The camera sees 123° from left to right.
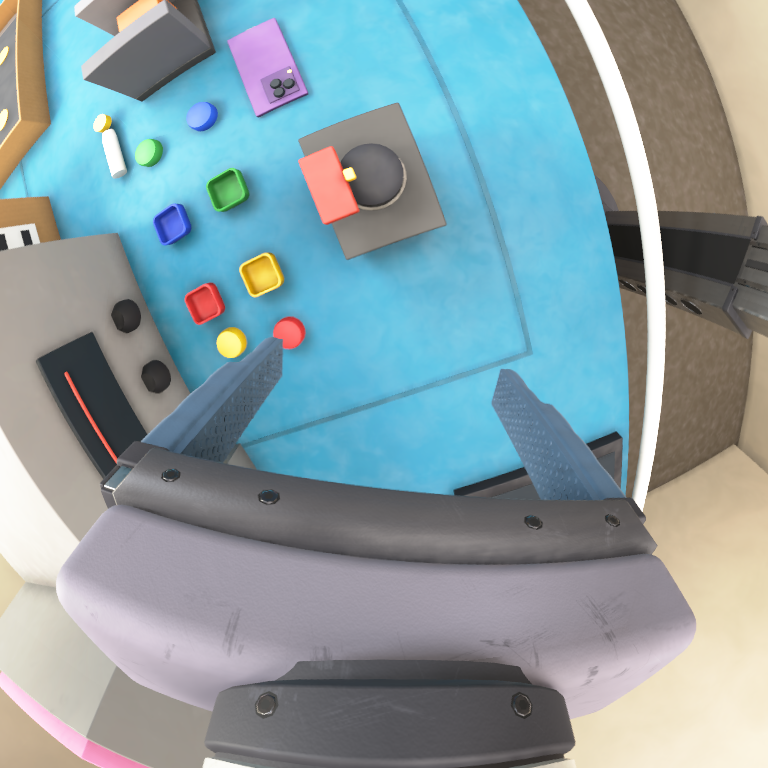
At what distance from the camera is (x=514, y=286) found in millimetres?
456

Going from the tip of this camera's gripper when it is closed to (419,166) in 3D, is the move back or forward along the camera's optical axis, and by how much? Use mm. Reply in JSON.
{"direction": "forward", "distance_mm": 74}

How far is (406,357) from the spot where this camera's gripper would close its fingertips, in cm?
29.9

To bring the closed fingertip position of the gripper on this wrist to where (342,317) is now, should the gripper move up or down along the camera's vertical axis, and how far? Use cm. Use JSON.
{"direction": "up", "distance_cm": 8.4}

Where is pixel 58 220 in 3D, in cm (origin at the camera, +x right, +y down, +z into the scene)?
(-58.4, -29.4, 40.4)

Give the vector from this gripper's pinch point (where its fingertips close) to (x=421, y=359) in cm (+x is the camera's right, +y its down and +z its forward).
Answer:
(4.9, -2.8, 29.7)

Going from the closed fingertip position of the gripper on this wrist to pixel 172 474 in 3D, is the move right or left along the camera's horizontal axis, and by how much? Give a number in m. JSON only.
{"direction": "left", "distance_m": 0.051}

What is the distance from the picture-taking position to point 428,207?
0.298m

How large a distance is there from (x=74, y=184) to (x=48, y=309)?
0.306 m

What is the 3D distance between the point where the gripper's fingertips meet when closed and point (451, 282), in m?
0.296

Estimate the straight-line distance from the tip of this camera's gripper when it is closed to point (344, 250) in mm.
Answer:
163

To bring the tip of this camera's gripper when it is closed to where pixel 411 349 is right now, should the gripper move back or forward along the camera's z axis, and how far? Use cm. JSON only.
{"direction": "forward", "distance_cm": 29.1}

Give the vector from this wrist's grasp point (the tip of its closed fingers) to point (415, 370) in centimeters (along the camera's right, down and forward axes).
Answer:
(4.1, -1.2, 30.4)

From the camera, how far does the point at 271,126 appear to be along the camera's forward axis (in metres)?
0.374

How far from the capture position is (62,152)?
1.156ft

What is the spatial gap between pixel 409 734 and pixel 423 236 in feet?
1.554

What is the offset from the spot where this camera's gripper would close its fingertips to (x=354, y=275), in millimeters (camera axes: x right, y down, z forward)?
(-43, -137, 251)

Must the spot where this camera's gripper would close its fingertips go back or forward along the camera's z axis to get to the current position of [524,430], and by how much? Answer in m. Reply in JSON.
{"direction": "back", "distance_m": 0.049}

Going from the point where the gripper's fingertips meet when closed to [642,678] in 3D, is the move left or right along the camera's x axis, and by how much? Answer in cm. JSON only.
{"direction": "right", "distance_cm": 5.2}

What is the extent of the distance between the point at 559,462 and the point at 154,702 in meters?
0.422
